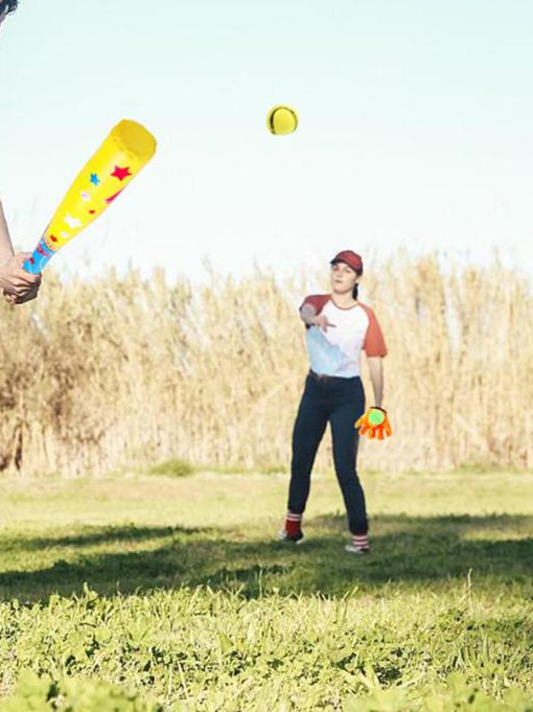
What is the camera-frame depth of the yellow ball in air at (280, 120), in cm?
825.8
